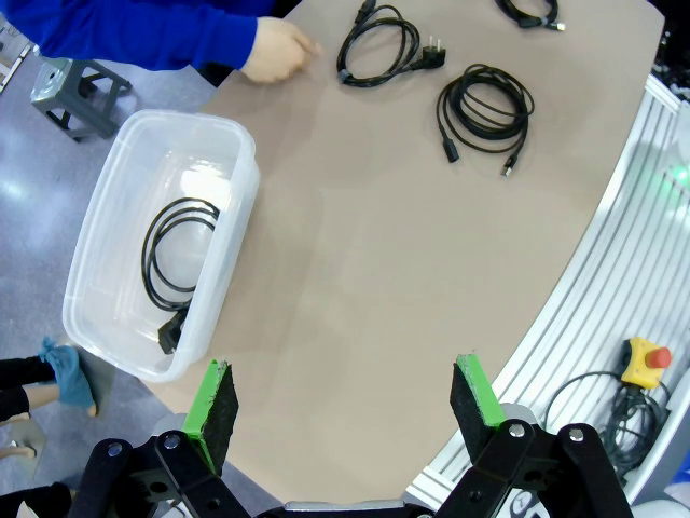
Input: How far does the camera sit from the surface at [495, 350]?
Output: 48 cm
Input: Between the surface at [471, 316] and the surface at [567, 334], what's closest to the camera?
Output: the surface at [471, 316]
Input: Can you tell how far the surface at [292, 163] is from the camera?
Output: 55 cm
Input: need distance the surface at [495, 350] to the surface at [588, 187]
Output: 28 cm
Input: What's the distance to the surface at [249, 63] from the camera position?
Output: 50 cm
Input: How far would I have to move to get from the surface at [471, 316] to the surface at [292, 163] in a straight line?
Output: 33 cm
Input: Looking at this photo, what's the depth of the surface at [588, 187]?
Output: 50 cm
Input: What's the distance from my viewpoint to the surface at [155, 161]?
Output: 54 cm
